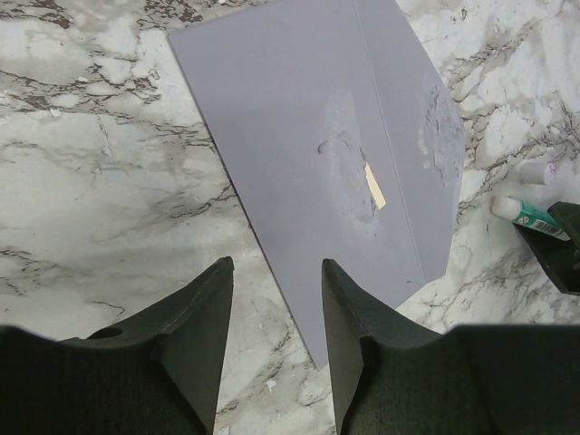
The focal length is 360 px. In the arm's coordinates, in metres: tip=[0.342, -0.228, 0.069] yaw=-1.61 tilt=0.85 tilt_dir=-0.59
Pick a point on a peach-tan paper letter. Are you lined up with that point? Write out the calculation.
Peach-tan paper letter: at (374, 187)
Going straight down, the gripper lands at: (229, 241)
Gap right in the picture ~ 0.103 m
Gap up in the picture ~ 0.026 m
Picture right, in the arm's axes = (cos(yaw), sin(yaw)) = (cos(-1.61), sin(-1.61)) = (-0.039, -0.999)
Picture up, in the arm's axes = (-sin(yaw), cos(yaw)) = (0.999, -0.039)
Move = gap right * picture right + gap up * picture up = 0.103 * (-0.039, -0.999) + 0.026 * (0.999, -0.039) = (0.022, -0.104) m
Goal = tip + move = (0.342, -0.228) + (0.022, -0.104) = (0.364, -0.332) m
Distance to move = sqrt(0.022**2 + (-0.104)**2) = 0.106 m
Lined up (within 0.02 m)? 0.106 >= 0.02, so no
